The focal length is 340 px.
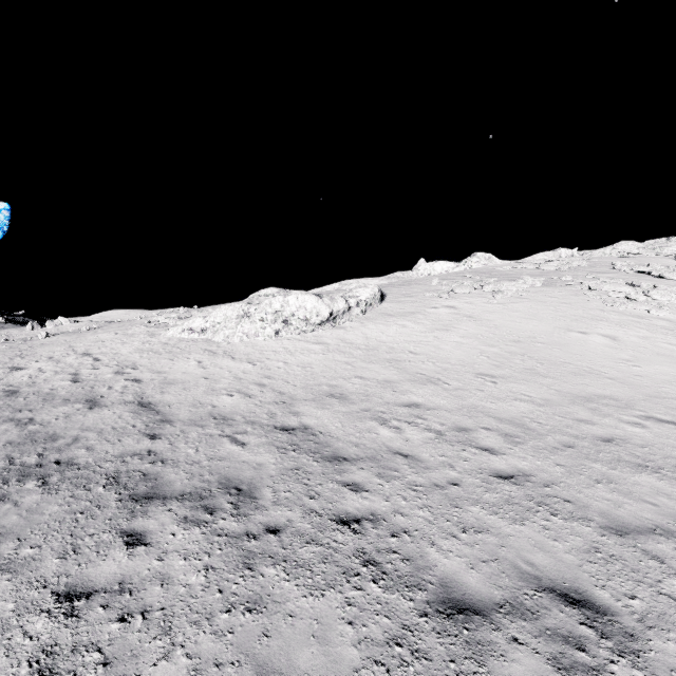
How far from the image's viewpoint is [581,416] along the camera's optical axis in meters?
11.0

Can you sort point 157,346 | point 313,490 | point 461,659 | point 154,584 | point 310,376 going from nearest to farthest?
point 461,659 < point 154,584 < point 313,490 < point 310,376 < point 157,346

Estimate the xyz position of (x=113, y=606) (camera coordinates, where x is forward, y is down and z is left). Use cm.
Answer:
(448, 356, 298)

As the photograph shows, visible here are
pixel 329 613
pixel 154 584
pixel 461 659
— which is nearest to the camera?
pixel 461 659

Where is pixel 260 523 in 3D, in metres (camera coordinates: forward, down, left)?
(6.12, 3.36, 1.41)

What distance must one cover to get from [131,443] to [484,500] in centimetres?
882

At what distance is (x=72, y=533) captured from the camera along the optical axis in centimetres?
570

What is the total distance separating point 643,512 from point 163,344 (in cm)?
2268

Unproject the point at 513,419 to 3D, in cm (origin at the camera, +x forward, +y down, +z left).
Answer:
(1078, 261, -561)

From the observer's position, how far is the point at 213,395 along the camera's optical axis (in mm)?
12742

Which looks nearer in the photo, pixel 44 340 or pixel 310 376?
pixel 310 376

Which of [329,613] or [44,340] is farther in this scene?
[44,340]

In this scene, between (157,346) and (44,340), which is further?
(44,340)

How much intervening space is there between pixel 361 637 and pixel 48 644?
373cm

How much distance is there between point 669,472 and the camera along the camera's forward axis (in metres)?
8.29

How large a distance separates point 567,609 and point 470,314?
19116 millimetres

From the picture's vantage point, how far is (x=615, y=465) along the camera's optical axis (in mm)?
8539

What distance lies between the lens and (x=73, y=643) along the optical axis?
402 cm

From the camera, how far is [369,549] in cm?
566

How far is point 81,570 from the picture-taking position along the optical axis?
16.4 feet

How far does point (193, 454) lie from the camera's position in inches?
334

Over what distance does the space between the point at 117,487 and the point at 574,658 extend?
810 centimetres

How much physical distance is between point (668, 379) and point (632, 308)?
32.4ft
